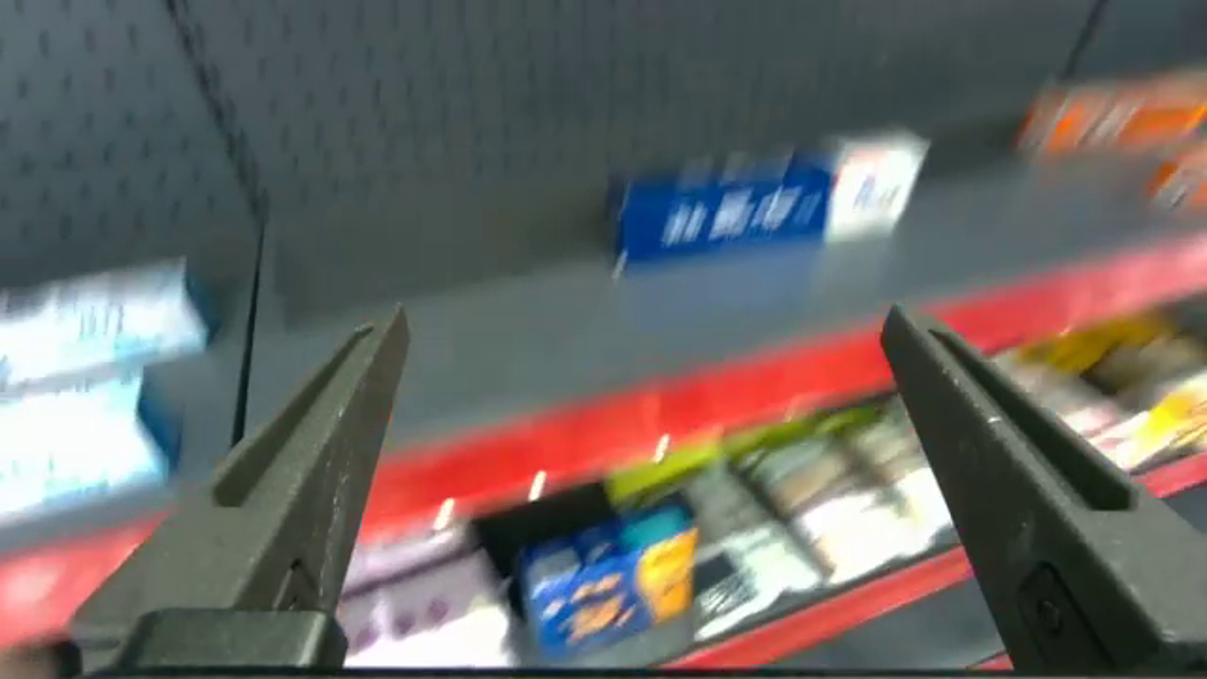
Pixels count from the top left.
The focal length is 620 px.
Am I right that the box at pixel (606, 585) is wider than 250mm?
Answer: Nope.
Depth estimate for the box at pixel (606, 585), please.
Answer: 583mm.
